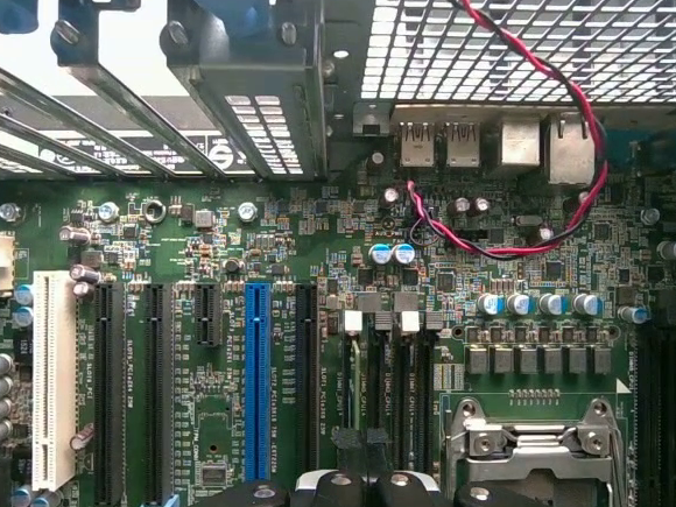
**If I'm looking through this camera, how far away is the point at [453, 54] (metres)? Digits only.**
0.124

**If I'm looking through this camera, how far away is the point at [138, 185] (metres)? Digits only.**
0.194

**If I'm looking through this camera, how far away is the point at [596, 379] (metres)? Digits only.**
0.192

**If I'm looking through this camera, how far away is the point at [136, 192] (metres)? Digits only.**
0.194

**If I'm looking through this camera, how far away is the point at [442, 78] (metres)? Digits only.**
0.141

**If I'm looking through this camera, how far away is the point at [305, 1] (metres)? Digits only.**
0.084

